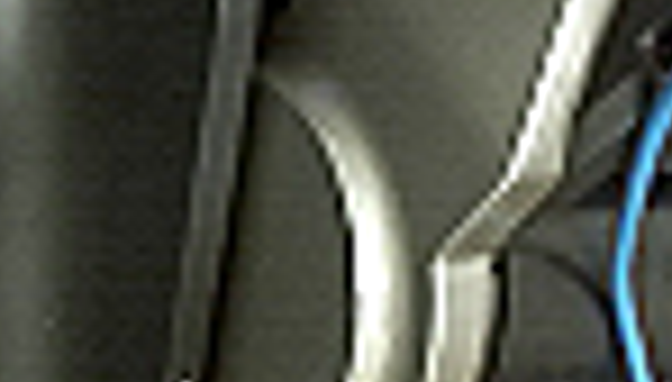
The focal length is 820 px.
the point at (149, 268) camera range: 0.19 meters
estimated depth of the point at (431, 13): 0.17 meters
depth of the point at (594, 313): 0.19 meters
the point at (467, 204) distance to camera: 0.16 meters
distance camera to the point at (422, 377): 0.17 meters
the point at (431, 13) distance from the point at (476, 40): 0.01 meters
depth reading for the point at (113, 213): 0.19 meters
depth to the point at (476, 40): 0.16 meters
